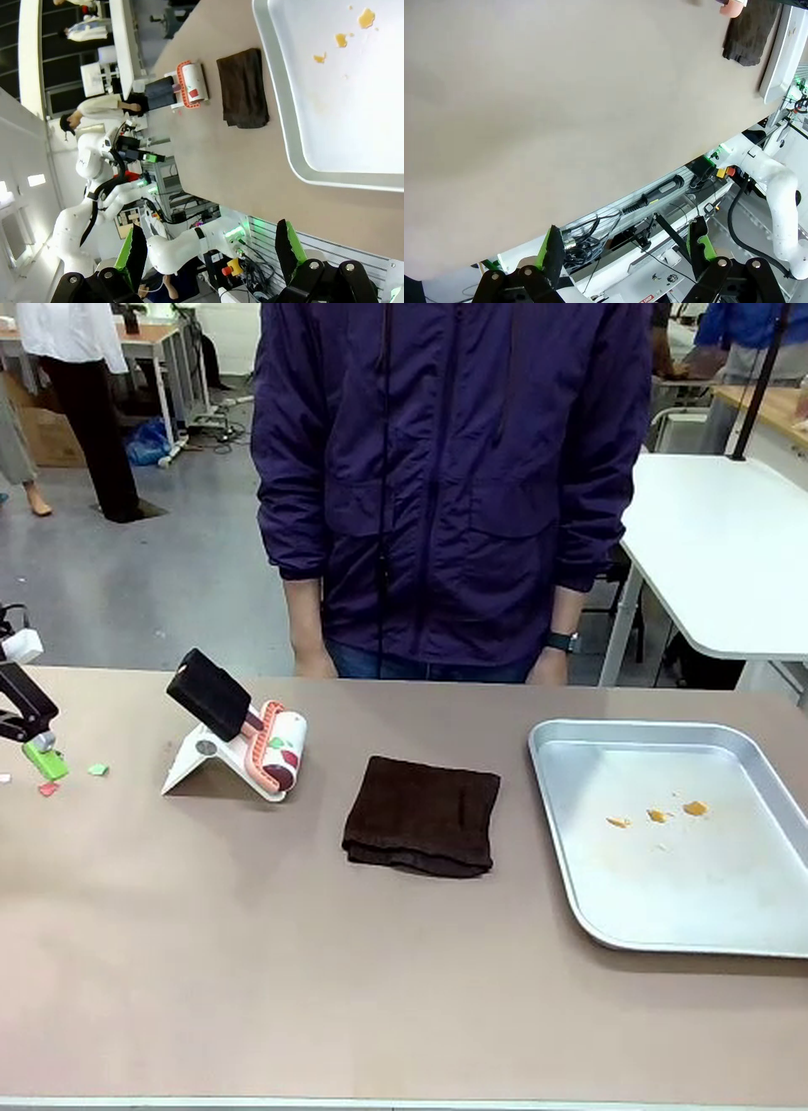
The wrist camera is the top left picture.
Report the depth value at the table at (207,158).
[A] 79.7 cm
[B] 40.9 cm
[A] 79.7 cm
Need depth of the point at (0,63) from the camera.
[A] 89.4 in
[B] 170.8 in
[B] 170.8 in
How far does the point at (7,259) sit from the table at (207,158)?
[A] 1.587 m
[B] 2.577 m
[B] 2.577 m
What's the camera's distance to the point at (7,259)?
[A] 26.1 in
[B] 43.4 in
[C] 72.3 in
[C] 72.3 in
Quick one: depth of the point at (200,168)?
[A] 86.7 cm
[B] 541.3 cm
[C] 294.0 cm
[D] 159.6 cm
[A] 86.7 cm
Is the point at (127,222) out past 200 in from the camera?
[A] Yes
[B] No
[B] No
